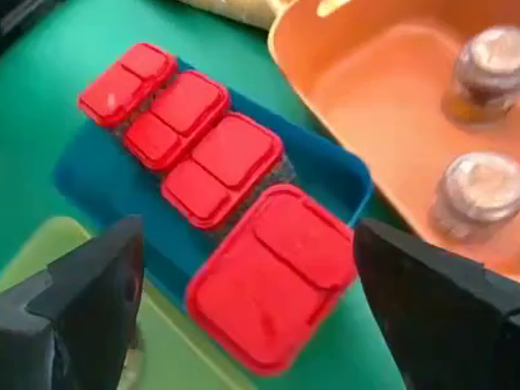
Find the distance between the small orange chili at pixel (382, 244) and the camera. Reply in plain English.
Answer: I can't see the small orange chili here.
Point to a teal tray.
Answer: (100, 180)
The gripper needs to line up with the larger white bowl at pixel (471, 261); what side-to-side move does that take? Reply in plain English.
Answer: I can't spot any larger white bowl.
